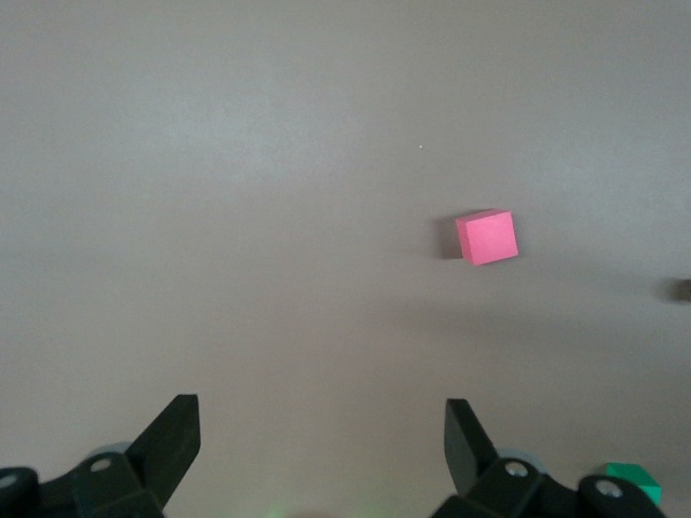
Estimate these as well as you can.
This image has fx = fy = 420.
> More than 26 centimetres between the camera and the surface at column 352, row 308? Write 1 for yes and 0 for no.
1
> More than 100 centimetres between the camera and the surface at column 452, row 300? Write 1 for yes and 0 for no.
0
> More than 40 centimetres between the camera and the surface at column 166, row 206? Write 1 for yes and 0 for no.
1
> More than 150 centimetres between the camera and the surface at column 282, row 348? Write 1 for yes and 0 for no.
0
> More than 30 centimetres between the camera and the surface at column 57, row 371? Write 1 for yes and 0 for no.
1
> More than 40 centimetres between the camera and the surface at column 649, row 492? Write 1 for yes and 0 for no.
1
